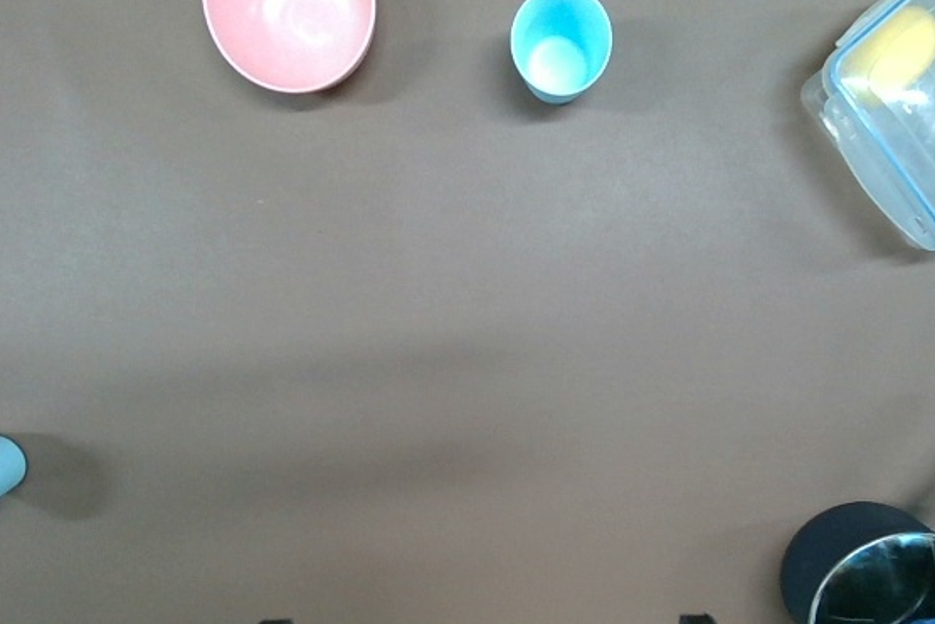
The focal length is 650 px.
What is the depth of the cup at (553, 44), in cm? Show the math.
Actual size ≈ 7.9 cm
Edge pixels: (512, 44), (611, 44)
Apparent size = 611 − 512 = 99 px
Distance from the camera = focal length × actual size / apparent size = 650 × 7.9 / 99 = 51.9 cm
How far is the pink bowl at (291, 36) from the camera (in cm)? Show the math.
Actual size ≈ 12.5 cm
Edge pixels: (212, 37), (370, 37)
Apparent size = 370 − 212 = 158 px
Distance from the camera = focal length × actual size / apparent size = 650 × 12.5 / 158 = 51.4 cm
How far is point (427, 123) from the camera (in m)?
0.57
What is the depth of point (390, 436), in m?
0.63
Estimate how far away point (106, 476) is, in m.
0.64
